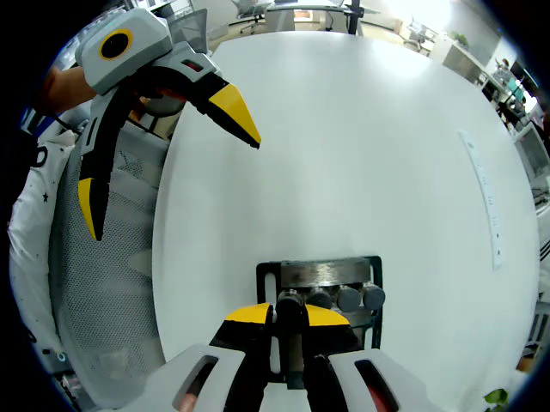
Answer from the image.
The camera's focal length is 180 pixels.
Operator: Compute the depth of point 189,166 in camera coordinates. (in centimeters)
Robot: 23.3
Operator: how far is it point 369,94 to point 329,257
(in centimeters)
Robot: 29.1
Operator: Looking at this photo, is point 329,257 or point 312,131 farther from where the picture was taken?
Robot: point 312,131
